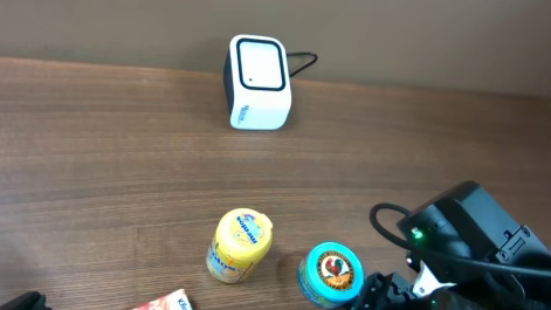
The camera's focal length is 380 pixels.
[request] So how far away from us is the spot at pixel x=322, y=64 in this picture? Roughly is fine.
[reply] 70cm.
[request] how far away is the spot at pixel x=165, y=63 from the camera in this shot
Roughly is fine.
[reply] 62cm.
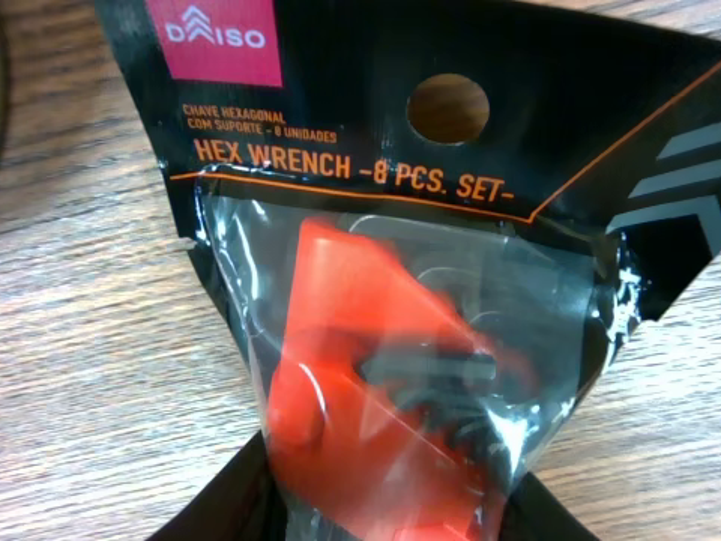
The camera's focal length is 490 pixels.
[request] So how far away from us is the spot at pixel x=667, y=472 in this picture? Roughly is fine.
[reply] 11cm.
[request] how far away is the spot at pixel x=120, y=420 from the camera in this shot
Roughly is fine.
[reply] 10cm.
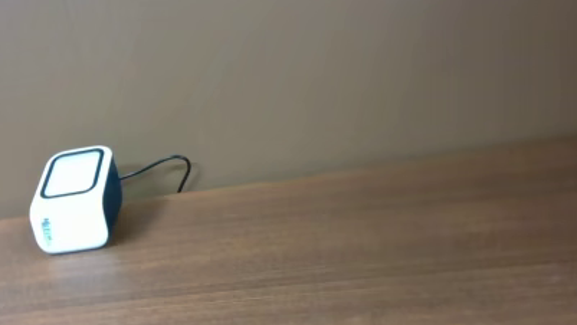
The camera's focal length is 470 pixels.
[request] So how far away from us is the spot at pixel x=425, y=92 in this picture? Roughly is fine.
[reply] 61cm.
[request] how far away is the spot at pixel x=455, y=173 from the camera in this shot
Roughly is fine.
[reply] 58cm.
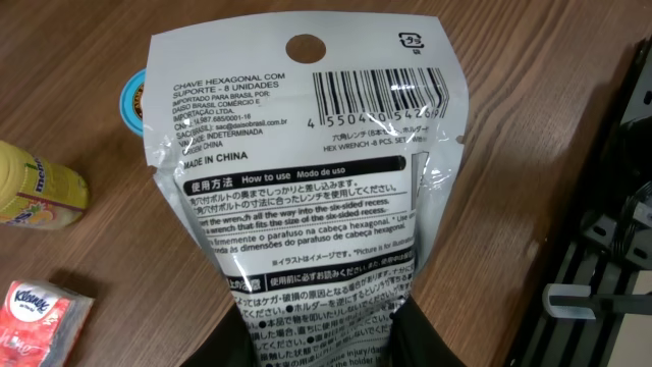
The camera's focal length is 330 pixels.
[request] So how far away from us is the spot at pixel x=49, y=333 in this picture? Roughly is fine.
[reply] 24cm.
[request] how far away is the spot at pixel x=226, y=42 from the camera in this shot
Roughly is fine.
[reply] 8cm.
